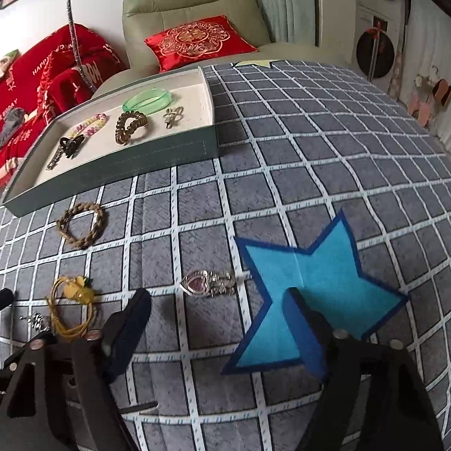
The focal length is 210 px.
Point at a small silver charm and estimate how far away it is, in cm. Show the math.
Pixel: (201, 283)
Opposite edges: (180, 283), (235, 283)
Size in pixels = 235 - 180 = 55 px
Physical size ≈ 3.5 cm
Depth = focal length * physical size / size in pixels = 210 * 3.5 / 55 = 13.4 cm
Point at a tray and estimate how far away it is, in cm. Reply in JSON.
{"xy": [102, 161], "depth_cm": 16.5}
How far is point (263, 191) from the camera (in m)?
0.16
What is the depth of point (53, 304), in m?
0.13
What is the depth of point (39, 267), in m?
0.16
